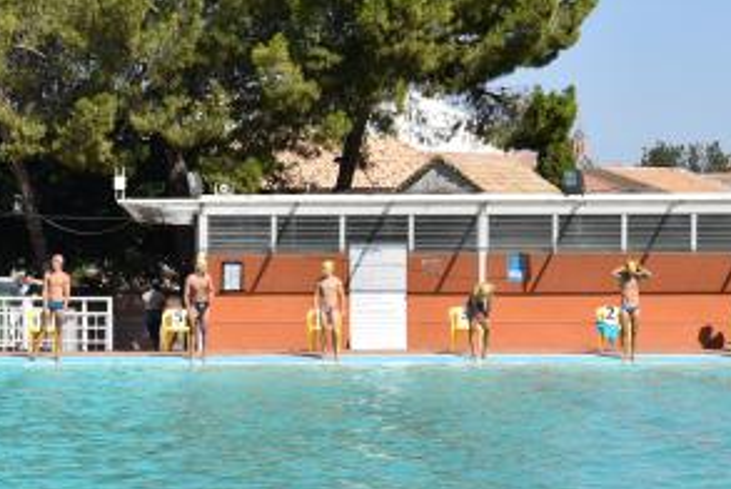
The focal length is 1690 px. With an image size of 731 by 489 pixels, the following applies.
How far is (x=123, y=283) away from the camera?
1578 inches

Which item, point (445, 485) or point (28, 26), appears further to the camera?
point (28, 26)

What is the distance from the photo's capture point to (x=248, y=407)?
20878 mm

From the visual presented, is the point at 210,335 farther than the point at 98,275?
No

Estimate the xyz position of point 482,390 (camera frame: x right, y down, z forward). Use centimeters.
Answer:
(164, 205, 2387)

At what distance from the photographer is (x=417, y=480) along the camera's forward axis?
47.4 feet

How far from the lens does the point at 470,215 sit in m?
31.6

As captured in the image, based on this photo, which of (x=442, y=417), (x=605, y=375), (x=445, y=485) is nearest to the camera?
(x=445, y=485)

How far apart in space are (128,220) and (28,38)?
5629 mm

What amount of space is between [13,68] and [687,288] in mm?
13862

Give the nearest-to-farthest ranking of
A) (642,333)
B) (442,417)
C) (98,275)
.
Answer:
(442,417), (642,333), (98,275)

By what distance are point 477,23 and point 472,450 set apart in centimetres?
2088

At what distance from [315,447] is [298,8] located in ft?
63.0

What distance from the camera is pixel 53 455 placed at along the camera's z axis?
1601 cm

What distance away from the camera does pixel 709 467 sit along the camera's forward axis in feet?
51.2

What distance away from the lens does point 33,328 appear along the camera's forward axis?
30.3 metres

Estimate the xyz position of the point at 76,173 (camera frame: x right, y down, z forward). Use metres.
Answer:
(-6.42, -1.59, 37.36)

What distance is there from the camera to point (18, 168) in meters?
35.2

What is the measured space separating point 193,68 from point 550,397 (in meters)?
15.0

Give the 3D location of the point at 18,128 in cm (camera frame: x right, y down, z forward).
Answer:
(-690, -232, 3343)

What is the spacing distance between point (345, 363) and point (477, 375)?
298 cm

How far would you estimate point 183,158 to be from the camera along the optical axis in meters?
35.5

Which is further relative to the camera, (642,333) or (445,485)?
(642,333)
